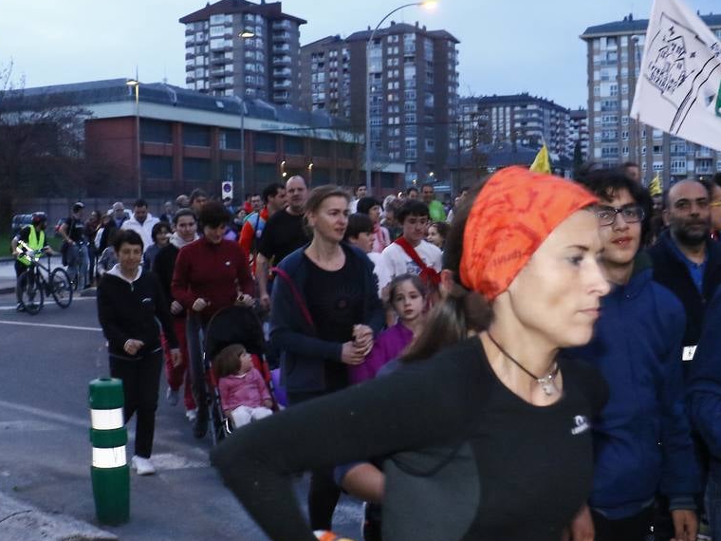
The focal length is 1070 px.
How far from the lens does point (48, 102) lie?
5823cm

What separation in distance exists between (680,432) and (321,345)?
2254mm

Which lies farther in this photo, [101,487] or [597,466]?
[101,487]

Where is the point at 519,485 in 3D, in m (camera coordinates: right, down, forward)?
(0.29, 0.39, 1.94)

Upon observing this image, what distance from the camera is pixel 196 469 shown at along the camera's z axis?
7.68m

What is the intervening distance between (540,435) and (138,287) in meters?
5.82

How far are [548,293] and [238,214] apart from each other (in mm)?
22377

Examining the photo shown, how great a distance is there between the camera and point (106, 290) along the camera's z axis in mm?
7390

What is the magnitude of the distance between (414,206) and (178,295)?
198 cm

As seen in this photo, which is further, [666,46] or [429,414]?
[666,46]

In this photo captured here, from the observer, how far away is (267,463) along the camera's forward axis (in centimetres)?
189

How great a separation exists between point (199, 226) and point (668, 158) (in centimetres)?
2493

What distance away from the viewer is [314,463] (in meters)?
1.88

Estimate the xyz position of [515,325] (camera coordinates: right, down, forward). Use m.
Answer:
(0.30, 0.11, 2.07)

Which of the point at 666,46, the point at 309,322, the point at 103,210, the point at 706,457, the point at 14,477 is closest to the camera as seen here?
the point at 706,457

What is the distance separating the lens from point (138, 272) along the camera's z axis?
25.2 feet

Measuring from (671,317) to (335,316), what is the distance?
236 centimetres

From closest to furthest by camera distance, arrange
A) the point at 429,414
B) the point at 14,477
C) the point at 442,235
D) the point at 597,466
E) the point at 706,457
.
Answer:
the point at 429,414
the point at 597,466
the point at 706,457
the point at 14,477
the point at 442,235

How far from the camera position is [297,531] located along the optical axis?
195cm

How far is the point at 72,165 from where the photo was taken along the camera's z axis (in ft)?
192

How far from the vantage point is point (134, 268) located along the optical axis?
7.64 meters

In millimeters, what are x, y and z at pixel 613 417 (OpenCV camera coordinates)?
(763, 442, 3182)
